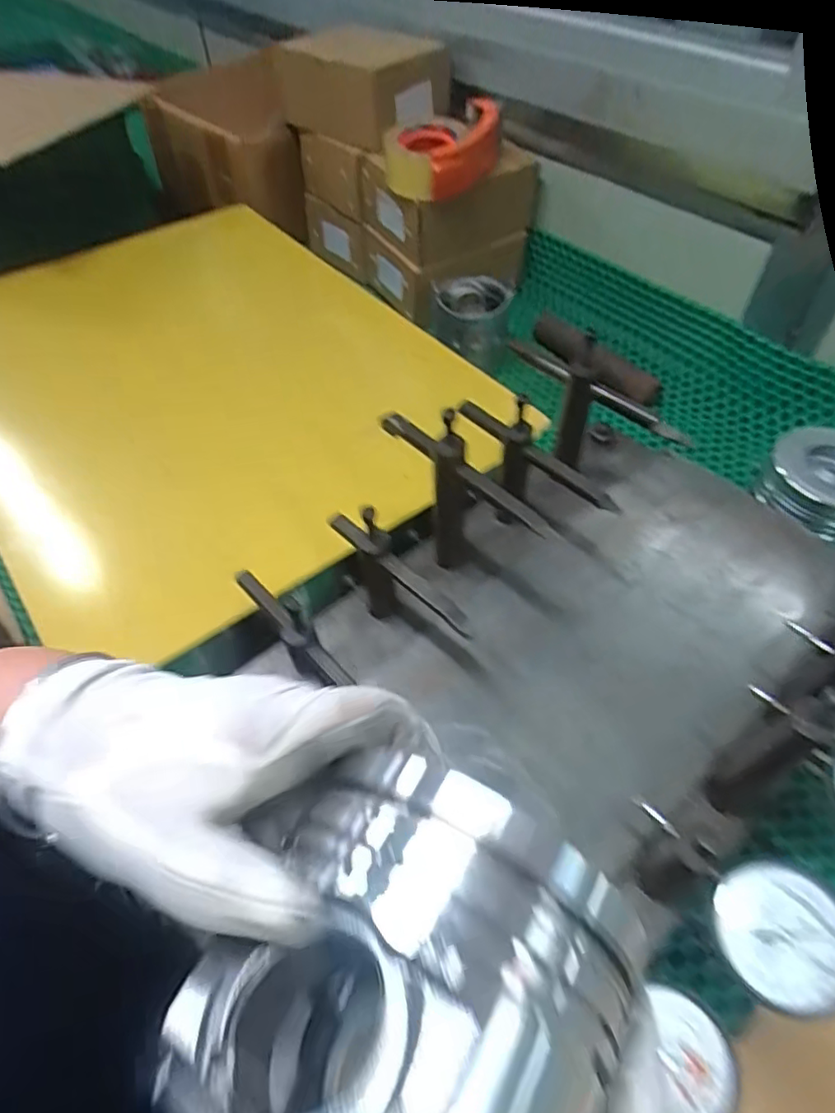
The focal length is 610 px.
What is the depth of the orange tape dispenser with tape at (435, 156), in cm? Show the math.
Edges: (386, 178), (501, 132)
Actual span ~ 15.3 cm
Span in the image = sqrt((501 - 386)**2 + (178 - 132)**2) = 124 px
Depth = focal length * actual span / span in the image = 610 * 15.3 / 124 = 75.3 cm
